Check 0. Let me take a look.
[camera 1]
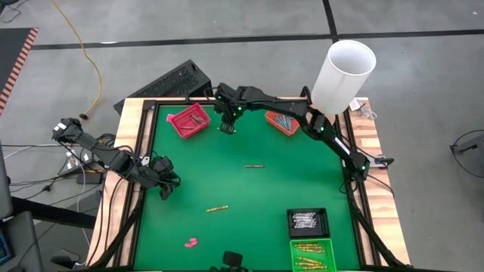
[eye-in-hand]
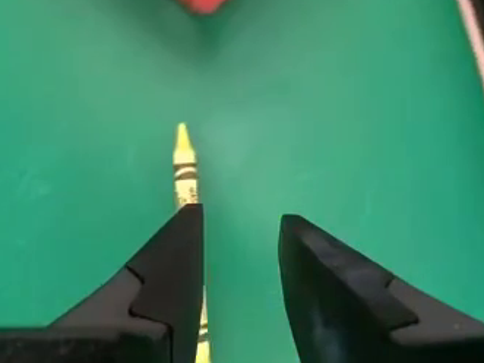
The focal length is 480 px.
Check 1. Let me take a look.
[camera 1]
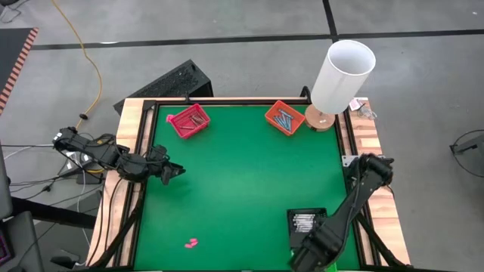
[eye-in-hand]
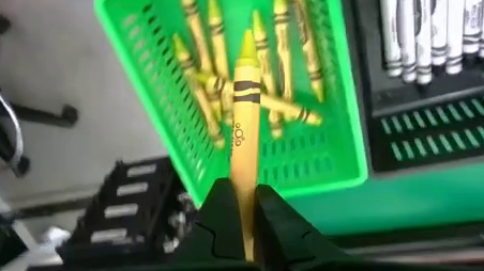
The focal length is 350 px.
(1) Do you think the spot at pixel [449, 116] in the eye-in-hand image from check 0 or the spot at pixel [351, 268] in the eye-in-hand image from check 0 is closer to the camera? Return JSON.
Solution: {"estimate": "spot at pixel [351, 268] in the eye-in-hand image from check 0"}
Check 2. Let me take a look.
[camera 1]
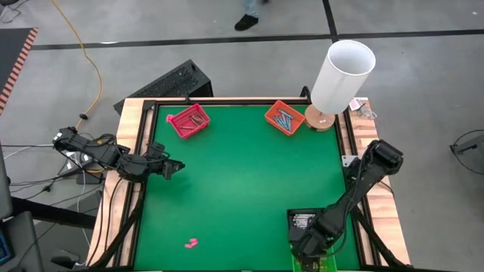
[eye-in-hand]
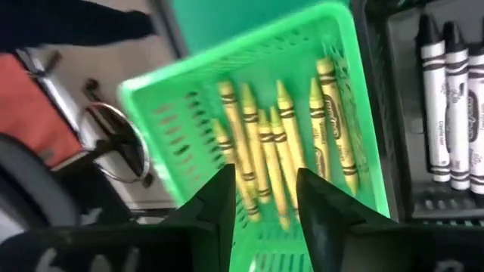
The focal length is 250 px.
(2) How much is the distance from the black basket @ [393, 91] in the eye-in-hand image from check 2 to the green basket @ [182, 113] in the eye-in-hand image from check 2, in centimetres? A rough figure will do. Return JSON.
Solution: {"estimate_cm": 12}
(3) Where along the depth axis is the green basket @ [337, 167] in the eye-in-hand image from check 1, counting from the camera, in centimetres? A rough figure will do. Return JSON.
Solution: {"estimate_cm": 22}
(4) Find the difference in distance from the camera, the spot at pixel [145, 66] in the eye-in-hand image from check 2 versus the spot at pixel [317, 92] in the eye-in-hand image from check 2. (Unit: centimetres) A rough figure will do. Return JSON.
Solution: {"estimate_cm": 94}
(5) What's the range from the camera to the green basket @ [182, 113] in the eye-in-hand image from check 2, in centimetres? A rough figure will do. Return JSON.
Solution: {"estimate_cm": 15}
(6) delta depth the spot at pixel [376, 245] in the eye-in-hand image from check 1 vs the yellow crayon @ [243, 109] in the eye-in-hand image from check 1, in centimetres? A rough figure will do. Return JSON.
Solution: {"estimate_cm": 18}
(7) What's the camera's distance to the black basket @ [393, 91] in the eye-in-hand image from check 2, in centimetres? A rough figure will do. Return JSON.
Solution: {"estimate_cm": 13}
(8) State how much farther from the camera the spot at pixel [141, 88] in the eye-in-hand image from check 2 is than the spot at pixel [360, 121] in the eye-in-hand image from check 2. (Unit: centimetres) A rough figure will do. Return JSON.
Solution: {"estimate_cm": 3}
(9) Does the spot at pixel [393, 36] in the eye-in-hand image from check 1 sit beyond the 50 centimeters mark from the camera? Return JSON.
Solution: {"estimate": false}
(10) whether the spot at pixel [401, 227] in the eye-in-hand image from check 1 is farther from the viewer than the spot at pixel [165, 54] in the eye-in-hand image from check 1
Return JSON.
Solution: {"estimate": true}
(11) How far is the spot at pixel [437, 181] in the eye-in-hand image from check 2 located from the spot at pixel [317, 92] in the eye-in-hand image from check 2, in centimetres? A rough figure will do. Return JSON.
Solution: {"estimate_cm": 9}
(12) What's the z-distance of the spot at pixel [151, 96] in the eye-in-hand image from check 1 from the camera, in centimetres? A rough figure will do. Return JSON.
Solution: {"estimate_cm": 19}
